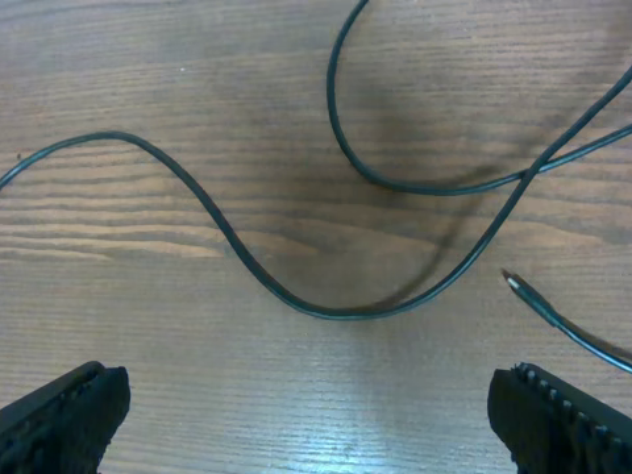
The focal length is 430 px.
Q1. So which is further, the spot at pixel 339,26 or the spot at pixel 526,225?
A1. The spot at pixel 339,26.

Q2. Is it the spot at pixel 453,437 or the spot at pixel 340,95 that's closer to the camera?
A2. The spot at pixel 453,437.

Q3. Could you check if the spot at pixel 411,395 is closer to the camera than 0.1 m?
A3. No.

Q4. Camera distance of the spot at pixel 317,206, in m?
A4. 0.26 m.

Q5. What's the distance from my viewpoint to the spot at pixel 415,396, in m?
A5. 0.23 m.

